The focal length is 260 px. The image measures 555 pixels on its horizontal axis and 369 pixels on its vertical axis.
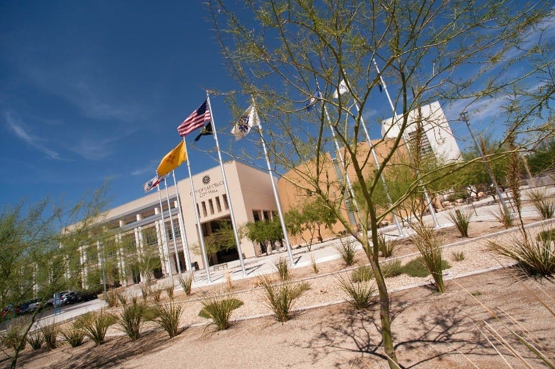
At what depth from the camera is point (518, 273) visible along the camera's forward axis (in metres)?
4.45

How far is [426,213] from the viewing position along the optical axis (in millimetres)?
29595

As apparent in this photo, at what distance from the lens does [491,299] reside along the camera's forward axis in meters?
3.88

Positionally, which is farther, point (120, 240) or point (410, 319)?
point (120, 240)

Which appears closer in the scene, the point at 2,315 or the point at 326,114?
the point at 326,114

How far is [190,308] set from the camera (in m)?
9.12

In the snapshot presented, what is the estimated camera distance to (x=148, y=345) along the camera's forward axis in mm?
6288

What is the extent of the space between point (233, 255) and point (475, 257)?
38.2 metres

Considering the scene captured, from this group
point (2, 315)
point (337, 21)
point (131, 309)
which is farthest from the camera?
point (131, 309)

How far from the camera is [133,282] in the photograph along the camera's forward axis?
36136mm

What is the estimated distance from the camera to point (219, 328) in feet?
19.6

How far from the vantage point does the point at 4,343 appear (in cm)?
851

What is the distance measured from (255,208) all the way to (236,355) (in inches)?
1365

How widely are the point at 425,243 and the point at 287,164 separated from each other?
342 cm

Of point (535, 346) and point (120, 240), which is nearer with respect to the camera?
point (535, 346)

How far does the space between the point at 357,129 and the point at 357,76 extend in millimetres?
1043

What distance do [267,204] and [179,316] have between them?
35.6 meters

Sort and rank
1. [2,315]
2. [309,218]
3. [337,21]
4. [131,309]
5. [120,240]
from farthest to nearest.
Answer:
[309,218], [120,240], [131,309], [2,315], [337,21]

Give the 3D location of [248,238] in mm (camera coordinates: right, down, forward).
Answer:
(-3189, 5970, 29521)

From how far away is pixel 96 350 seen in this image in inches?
279

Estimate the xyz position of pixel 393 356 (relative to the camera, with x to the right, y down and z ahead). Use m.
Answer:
(1.12, 1.66, 2.56)

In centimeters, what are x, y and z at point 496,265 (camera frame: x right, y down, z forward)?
(432, 160, 516)

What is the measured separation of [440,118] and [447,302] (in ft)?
10.1
